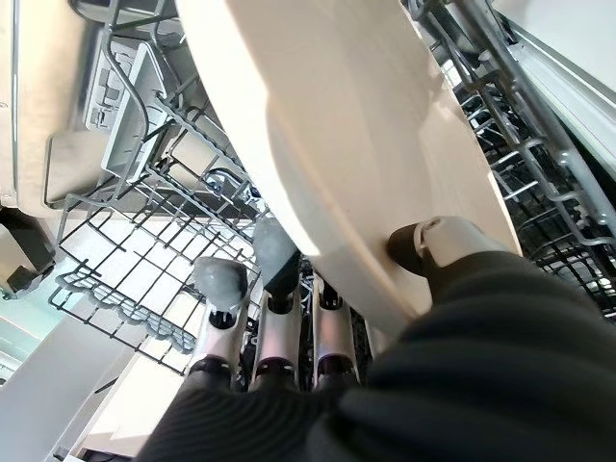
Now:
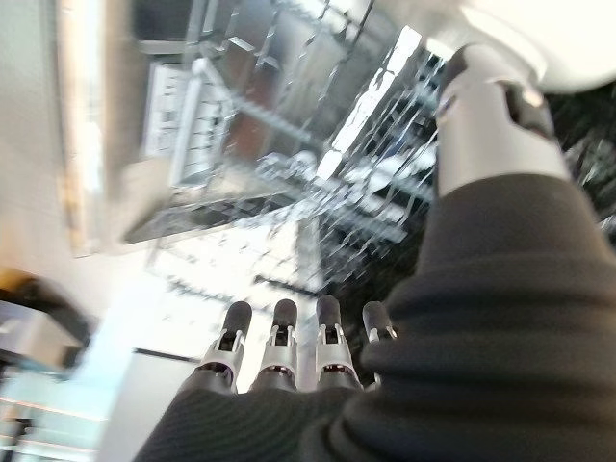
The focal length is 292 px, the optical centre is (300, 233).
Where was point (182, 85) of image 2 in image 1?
[128, 64]
